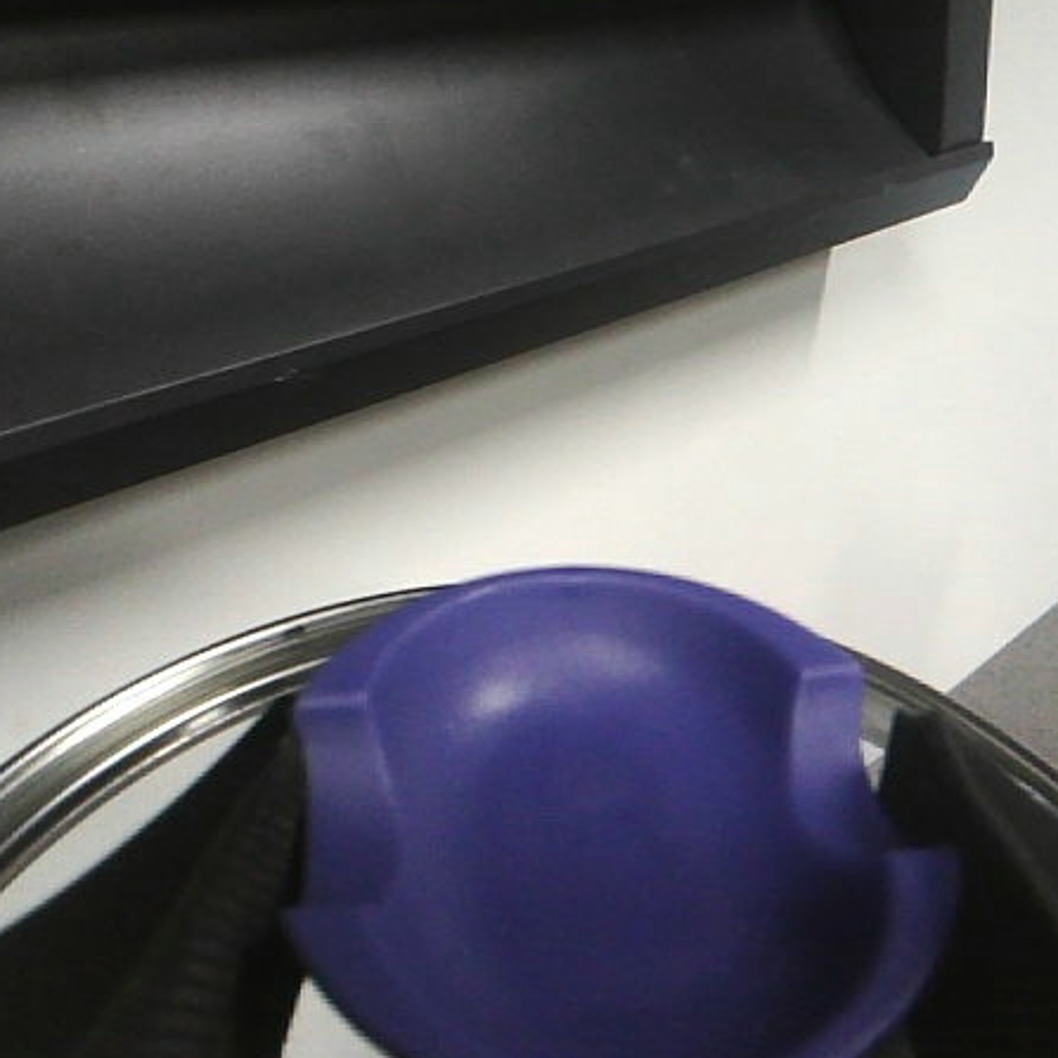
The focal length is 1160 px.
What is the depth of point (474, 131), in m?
0.336
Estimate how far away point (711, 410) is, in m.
0.488
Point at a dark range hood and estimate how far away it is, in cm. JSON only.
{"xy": [202, 195], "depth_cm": 28.1}
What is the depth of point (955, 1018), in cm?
9.6
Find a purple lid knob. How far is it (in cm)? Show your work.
Location: (607, 850)
Edge pixels: (308, 818), (886, 818)
Span in the image = 886 − 308 = 578 px
True span ≈ 5.3 cm
Distance = focal length × true span ÷ span in the image = 1160 × 5.3 ÷ 578 = 10.6 cm
